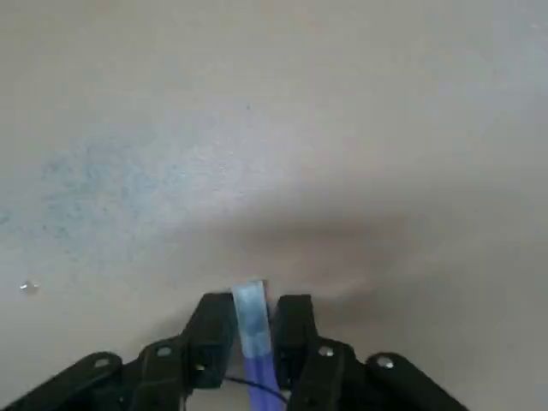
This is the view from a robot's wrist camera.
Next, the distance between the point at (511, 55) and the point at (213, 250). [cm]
~18.1 cm
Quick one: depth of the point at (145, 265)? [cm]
~17.2 cm
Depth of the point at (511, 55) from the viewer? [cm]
~16.6 cm
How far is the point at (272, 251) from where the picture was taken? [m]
~0.171 m
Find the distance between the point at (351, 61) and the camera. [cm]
~16.8 cm
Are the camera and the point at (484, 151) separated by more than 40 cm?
no
